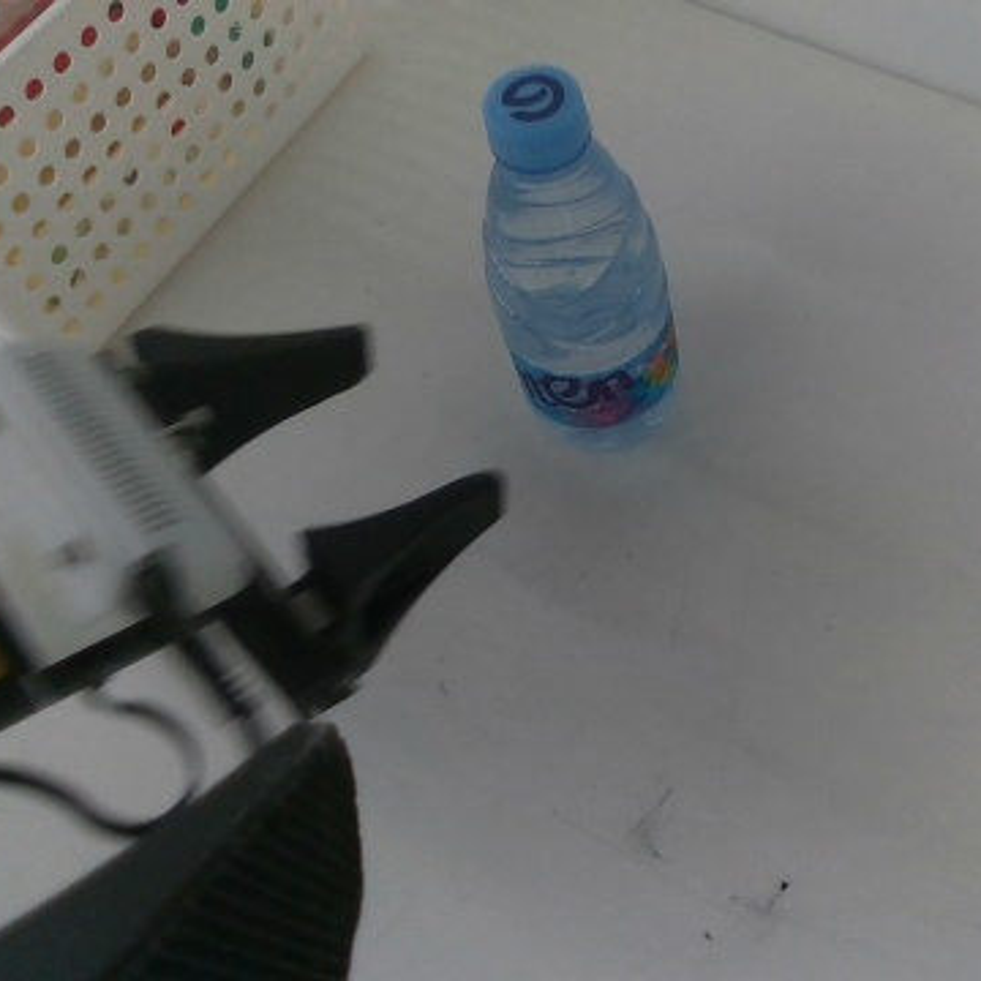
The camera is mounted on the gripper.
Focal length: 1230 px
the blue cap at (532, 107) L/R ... left
